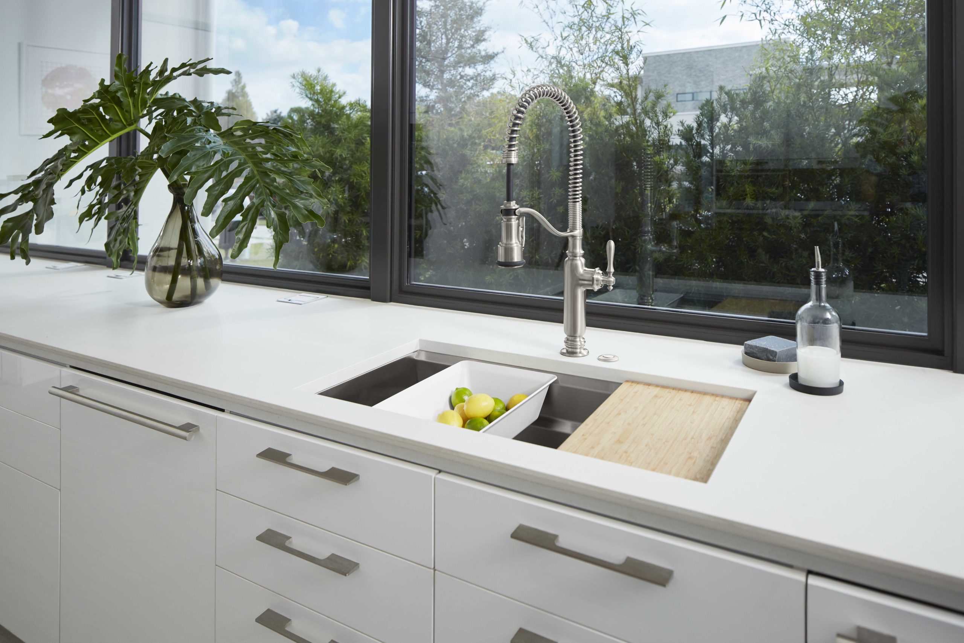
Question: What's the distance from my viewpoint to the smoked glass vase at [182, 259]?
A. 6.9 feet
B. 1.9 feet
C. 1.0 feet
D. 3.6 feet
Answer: A

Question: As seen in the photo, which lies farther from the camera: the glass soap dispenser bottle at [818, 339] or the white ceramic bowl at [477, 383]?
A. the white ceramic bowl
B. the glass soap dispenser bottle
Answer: A

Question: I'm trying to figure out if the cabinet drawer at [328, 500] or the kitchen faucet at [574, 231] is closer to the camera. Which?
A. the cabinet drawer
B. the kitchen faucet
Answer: A

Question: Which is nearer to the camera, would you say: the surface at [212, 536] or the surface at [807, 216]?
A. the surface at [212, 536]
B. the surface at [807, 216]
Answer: A

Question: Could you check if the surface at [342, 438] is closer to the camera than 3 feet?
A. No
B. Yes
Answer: A

